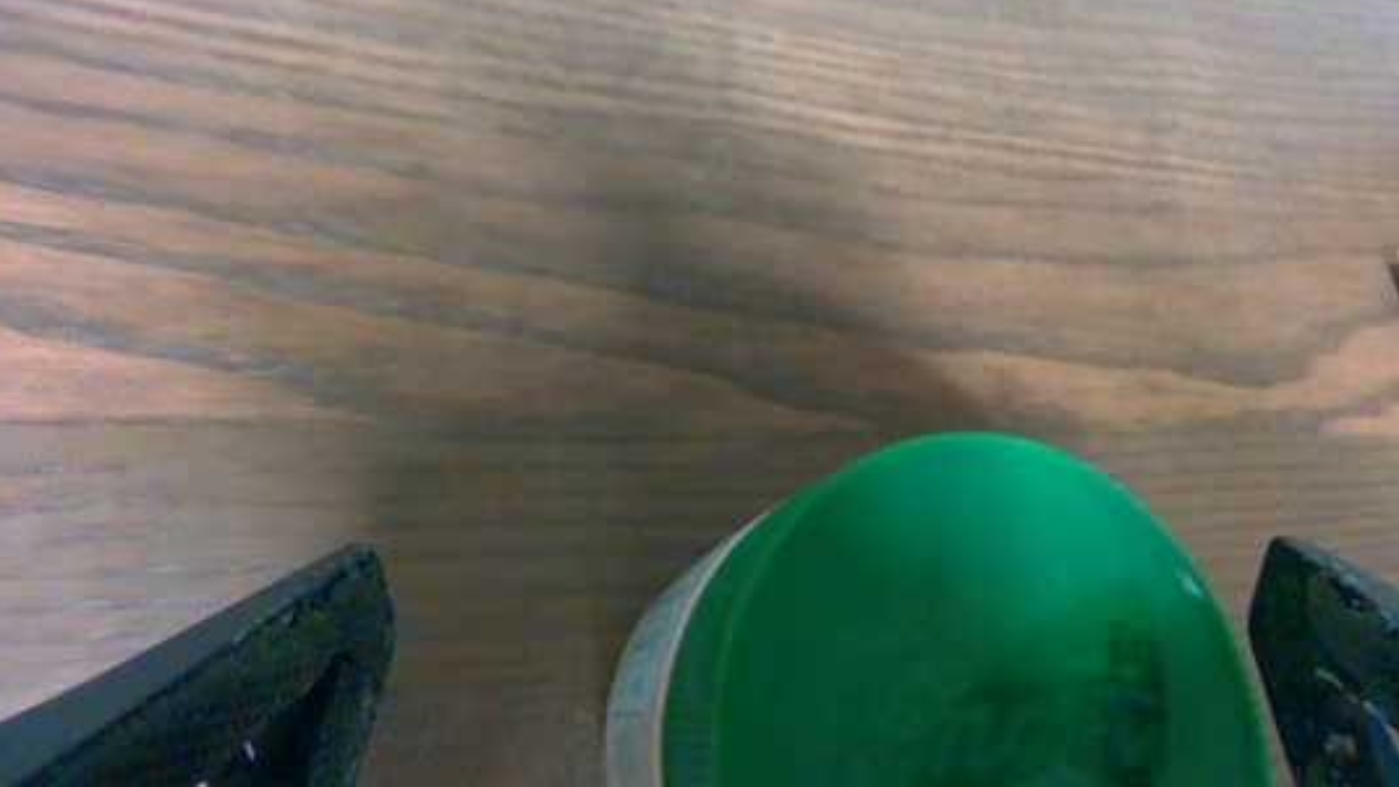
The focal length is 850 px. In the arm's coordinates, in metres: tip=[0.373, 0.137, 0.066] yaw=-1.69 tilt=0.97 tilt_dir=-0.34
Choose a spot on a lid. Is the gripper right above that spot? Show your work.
Lid: at (958, 631)
Going straight down, the gripper lands at: (806, 624)
Gap right in the image ≈ 0.012 m
Gap up in the image ≈ -0.002 m
Image right, in the arm's axes = (cos(yaw), sin(yaw)) = (cos(-1.69), sin(-1.69)) = (-0.119, -0.993)
Image up, in the arm's axes = (-sin(yaw), cos(yaw)) = (0.993, -0.119)
Move = gap right × image right + gap up × image up = 0.012 × (-0.119, -0.993) + (-0.002) × (0.993, -0.119) = (-0.003, -0.012) m
New position = tip + move = (0.373, 0.137) + (-0.003, -0.012) = (0.370, 0.125) m
Length of the move = √((-0.003)² + (-0.012)²) = 0.012 m
Lined up (within 0.02 m)? 0.012 < 0.02, so yes
